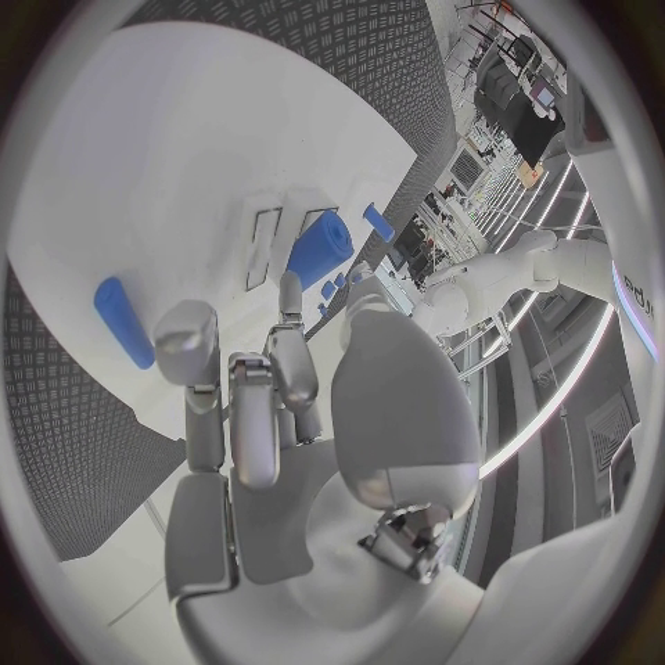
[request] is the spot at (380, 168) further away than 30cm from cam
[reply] no
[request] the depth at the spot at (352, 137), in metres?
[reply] 0.112m
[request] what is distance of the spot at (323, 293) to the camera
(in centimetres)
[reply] 30.1cm
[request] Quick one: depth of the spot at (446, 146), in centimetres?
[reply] 29.8cm
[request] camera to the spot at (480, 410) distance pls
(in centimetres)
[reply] 188.6cm
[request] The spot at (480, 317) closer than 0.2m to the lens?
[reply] no
